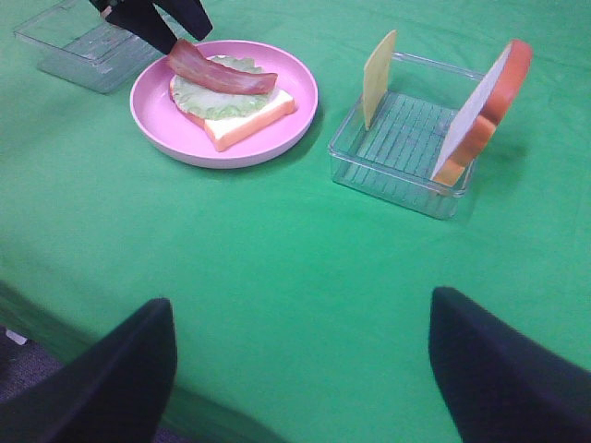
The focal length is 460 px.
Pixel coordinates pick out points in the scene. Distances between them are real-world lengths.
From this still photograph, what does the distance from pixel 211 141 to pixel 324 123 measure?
0.129 meters

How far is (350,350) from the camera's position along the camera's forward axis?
355mm

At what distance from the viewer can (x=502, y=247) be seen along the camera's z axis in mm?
421

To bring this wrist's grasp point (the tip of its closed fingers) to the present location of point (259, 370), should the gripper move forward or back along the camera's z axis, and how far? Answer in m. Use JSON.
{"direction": "forward", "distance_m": 0.223}

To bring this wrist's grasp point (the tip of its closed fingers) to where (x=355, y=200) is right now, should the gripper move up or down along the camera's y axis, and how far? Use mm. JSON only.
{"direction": "up", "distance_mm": 35}

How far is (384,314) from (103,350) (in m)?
0.311

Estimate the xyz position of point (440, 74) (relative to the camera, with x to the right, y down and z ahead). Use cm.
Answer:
(17.4, -15.7, 55.9)

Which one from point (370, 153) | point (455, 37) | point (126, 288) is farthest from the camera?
point (455, 37)

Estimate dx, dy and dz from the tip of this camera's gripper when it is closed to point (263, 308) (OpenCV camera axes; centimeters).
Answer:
(-2.6, 5.3, 25.4)

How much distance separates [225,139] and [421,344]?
0.898 ft

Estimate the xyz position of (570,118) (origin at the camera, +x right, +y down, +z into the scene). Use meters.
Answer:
(0.319, -0.101, 0.542)

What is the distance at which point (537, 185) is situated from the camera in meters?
0.472

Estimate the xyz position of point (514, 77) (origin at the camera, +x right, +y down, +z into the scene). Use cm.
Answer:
(17.6, -10.2, 37.5)

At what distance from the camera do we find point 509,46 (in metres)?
0.413

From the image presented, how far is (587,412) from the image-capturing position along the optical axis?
6.6 cm

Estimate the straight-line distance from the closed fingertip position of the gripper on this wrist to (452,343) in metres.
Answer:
0.038

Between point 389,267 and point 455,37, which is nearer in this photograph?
point 389,267

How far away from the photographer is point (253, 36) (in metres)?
0.630

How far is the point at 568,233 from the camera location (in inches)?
17.09

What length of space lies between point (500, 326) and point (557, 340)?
32.8 cm

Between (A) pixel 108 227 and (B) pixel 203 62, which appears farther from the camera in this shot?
(B) pixel 203 62

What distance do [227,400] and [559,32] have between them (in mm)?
659

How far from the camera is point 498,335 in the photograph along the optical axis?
0.302 ft

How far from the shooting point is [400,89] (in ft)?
1.866

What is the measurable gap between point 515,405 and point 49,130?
528 mm

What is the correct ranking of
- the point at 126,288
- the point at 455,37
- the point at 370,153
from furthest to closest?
the point at 455,37 → the point at 370,153 → the point at 126,288

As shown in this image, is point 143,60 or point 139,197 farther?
point 143,60
